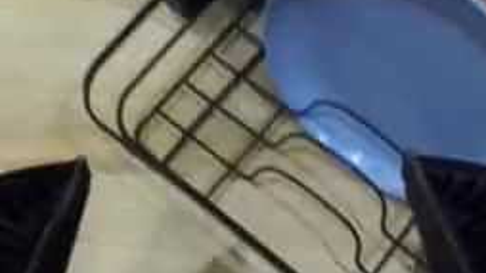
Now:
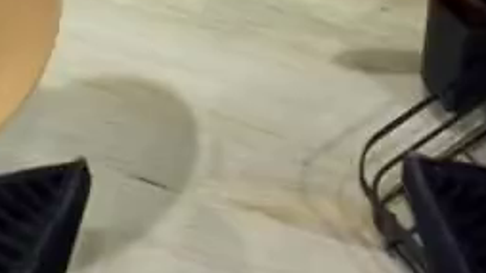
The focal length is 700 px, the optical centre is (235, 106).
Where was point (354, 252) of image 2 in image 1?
[128, 182]
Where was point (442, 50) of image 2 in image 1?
out of view
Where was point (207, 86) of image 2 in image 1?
out of view
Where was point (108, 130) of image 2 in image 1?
out of view
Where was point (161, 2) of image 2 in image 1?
out of view
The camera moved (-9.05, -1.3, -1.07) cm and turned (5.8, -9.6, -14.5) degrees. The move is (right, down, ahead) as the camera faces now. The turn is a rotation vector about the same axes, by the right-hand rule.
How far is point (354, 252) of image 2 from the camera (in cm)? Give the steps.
In image 1: (128, 182)
Lens distortion: small
Without the rotation = (128, 182) rotated by (-5.8, 9.6, 14.5) degrees = (220, 238)
Shift in x = 220 − 354 = -134 px
Pixels from centre = 220 − 235 = -15 px
Depth = (focal length × move right − pixels from centre × move ahead) / shift = (700 × (-9.05) − (-15) × (-1.07)) / (-134) = (-6335 − 16.05) / (-134) = -6351.05 / (-134) = 47.4 cm
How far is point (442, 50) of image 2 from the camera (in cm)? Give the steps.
In image 1: out of view, so can't triangulate
Depth by eye ≈ 43.5 cm
